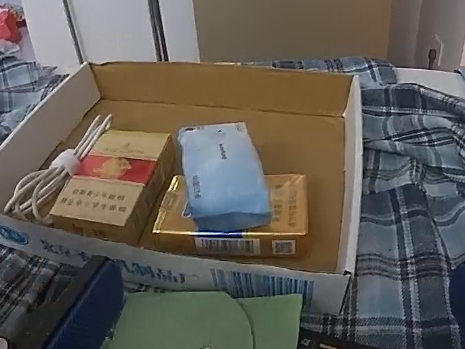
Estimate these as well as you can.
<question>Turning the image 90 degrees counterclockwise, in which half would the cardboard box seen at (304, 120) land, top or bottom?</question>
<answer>top</answer>
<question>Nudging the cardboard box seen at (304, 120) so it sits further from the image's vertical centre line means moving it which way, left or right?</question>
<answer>right</answer>
